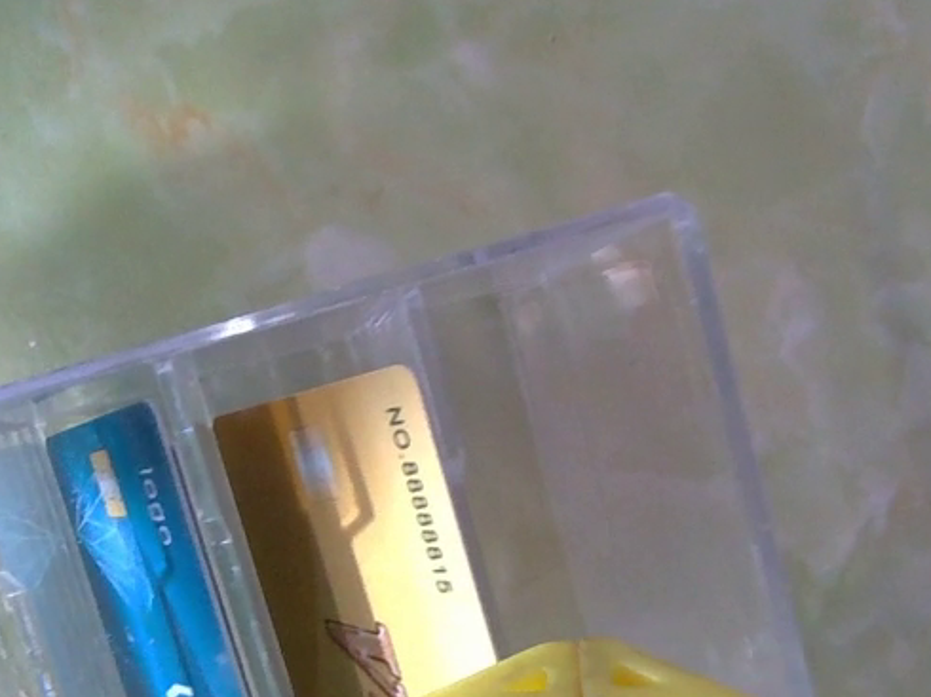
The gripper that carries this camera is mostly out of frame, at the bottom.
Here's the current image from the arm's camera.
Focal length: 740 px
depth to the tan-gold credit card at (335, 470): 3.8 in
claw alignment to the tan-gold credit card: 1.3 in to the left / 0.9 in up
